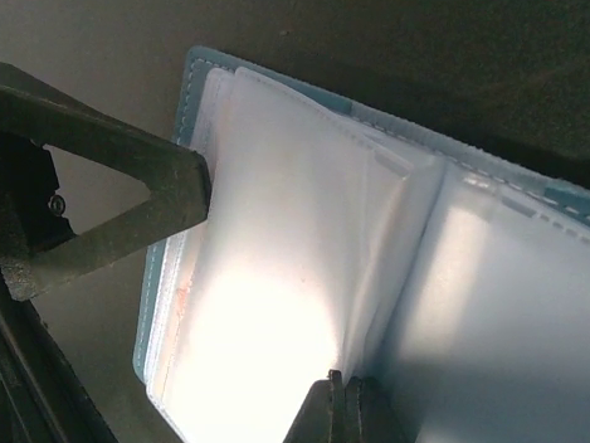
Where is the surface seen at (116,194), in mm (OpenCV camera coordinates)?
(-65, -10, 184)

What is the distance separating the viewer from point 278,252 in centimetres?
9.6

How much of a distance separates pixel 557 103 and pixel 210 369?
0.309 feet

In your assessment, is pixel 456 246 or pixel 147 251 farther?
pixel 147 251

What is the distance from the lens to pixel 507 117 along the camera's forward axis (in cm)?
7.4

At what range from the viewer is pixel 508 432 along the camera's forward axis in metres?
0.066

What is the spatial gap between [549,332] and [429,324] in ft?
0.059

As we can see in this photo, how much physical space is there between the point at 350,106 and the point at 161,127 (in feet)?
0.267

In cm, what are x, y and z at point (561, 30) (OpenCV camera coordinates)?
(3.8, -2.7, 6.7)

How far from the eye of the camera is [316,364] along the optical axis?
0.295 ft

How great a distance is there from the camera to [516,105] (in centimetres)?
7.2

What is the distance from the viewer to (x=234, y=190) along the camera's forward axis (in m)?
0.107

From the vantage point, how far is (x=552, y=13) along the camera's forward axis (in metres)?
0.068

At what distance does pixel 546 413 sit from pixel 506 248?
0.022 meters

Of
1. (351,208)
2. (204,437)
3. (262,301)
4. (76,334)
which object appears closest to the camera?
(351,208)

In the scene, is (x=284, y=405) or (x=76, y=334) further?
(x=76, y=334)

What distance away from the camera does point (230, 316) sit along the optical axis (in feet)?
0.365

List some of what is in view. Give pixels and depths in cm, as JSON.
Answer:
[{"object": "holder", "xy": [537, 346], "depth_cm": 6.1}]
